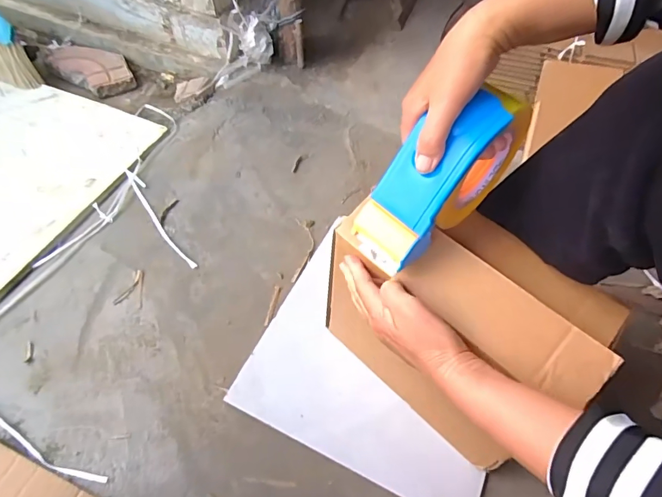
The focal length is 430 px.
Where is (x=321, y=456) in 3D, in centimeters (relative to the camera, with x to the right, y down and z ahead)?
(-1.2, 25.7, 53.6)

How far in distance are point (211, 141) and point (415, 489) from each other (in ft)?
2.22

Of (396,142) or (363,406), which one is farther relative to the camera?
(396,142)

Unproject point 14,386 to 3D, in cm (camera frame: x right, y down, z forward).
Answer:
(-42.3, 18.4, 58.0)

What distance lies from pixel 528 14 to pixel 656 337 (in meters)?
0.54

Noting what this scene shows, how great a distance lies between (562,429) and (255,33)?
87.7cm

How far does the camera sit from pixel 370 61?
39.33 inches

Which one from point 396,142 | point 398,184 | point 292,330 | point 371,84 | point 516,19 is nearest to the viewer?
point 516,19

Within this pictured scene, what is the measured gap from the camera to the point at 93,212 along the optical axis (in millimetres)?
744

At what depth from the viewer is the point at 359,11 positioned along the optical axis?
42.60 inches

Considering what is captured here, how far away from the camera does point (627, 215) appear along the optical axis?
27.0 cm

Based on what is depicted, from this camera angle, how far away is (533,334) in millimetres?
361

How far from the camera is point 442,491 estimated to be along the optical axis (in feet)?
1.66

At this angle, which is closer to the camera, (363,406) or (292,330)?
(363,406)

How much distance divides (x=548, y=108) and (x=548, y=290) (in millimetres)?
469

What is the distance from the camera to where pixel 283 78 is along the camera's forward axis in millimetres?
959

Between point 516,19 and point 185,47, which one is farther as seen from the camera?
point 185,47

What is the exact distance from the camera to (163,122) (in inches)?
36.36

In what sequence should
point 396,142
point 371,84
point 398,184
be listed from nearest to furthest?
1. point 398,184
2. point 396,142
3. point 371,84

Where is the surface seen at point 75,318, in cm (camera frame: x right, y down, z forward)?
(-37.2, 10.2, 63.2)

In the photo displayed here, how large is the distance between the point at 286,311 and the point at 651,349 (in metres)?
0.52

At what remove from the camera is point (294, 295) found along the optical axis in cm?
65.3

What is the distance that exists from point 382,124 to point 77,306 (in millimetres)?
634
